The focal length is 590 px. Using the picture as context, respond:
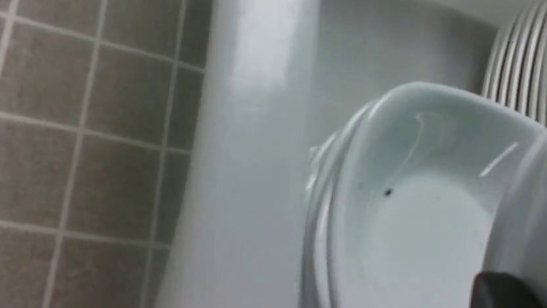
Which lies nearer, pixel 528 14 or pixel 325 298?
pixel 325 298

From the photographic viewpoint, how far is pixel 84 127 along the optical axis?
0.324m

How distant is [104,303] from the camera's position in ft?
0.984

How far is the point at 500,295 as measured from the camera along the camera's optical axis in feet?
0.320

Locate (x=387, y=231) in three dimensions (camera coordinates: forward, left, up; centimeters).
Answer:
(26.4, -5.1, -3.5)

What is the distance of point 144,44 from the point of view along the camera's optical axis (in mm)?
352

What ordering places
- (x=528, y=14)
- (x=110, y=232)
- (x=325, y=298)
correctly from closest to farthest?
(x=325, y=298)
(x=110, y=232)
(x=528, y=14)

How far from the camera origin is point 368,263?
25.3 centimetres

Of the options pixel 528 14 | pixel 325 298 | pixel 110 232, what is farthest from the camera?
pixel 528 14

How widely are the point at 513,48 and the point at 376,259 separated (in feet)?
0.681

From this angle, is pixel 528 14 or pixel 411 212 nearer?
pixel 411 212

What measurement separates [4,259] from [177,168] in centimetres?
9.6

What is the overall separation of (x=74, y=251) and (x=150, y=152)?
0.066 metres

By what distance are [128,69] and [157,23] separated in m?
0.036

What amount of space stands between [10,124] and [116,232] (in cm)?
7.6

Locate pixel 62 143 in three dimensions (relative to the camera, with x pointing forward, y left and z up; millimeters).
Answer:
(317, 109, 5)

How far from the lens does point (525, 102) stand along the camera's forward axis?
362mm

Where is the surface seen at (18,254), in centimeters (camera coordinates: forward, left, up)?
(29.3, 12.2, -4.8)

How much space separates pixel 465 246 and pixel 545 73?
0.169m

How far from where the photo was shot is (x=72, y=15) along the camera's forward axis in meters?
0.341

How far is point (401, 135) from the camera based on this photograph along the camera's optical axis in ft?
0.856

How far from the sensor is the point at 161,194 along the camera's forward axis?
0.327 meters
